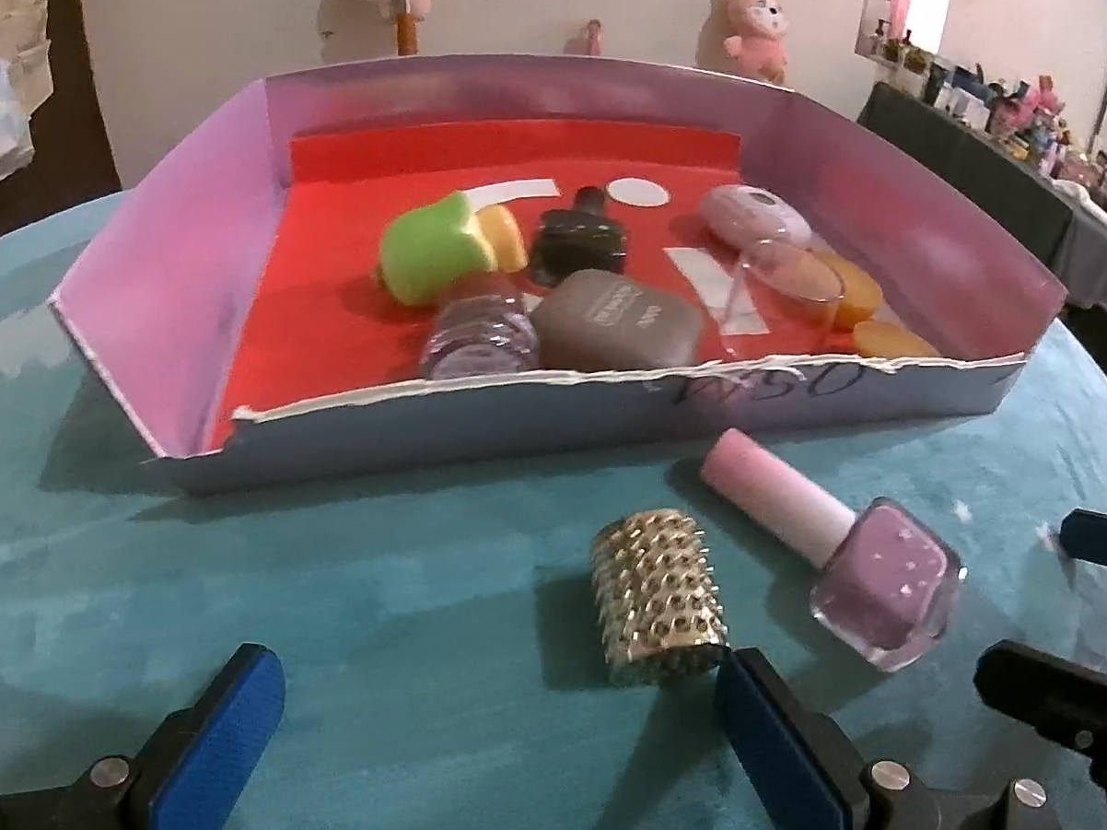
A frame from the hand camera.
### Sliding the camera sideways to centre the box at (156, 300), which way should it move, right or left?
left

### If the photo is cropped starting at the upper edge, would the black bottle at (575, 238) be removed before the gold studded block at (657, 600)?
yes

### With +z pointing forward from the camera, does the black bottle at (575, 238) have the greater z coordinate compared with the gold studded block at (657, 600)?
yes

